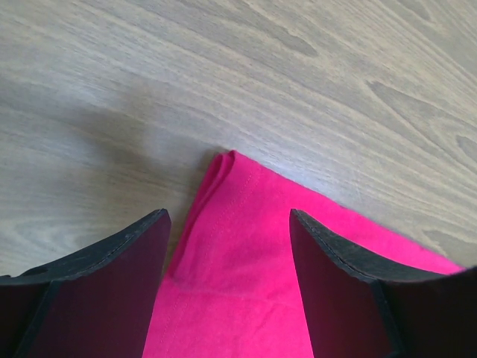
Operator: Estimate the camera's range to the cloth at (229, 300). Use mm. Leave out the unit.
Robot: 207
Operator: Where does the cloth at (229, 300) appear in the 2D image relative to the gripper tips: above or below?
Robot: below
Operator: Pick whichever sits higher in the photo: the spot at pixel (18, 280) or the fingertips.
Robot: the fingertips
